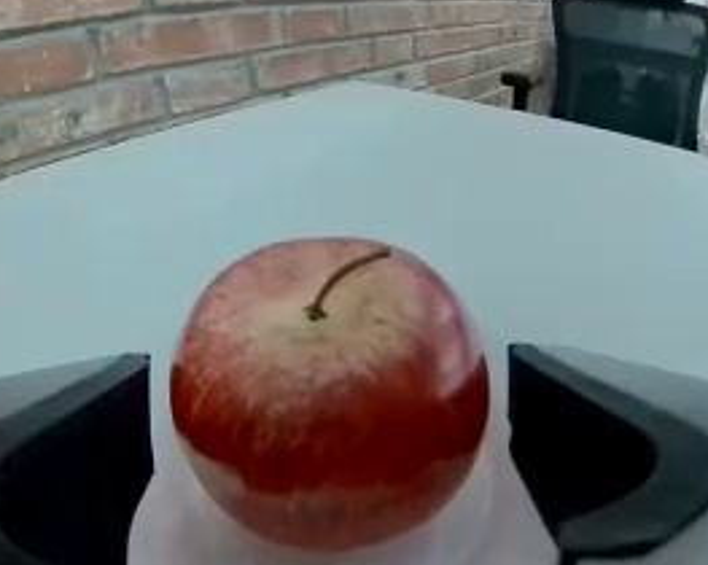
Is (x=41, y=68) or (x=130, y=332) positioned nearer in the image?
(x=130, y=332)

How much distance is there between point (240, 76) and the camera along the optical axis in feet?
1.438

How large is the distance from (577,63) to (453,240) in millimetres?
1138

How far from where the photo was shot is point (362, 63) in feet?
1.881

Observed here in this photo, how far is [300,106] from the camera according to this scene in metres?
0.466

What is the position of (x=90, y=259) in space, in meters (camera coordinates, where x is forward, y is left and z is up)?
(0.229, 0.164, 0.007)

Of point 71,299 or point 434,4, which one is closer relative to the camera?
point 71,299

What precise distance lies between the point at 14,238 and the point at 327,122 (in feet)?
1.034

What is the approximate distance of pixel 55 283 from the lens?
210 mm

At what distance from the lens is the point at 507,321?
19.2 cm

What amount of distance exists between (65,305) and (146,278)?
0.047 m

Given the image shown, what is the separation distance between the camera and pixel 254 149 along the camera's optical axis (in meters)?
0.359

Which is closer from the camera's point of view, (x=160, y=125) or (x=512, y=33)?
(x=160, y=125)

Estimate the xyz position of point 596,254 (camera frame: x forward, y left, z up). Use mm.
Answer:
(227, -145, 11)

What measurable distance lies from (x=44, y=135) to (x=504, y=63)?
3.473 ft

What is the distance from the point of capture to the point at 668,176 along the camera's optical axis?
29.6 centimetres

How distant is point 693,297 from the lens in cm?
19.2
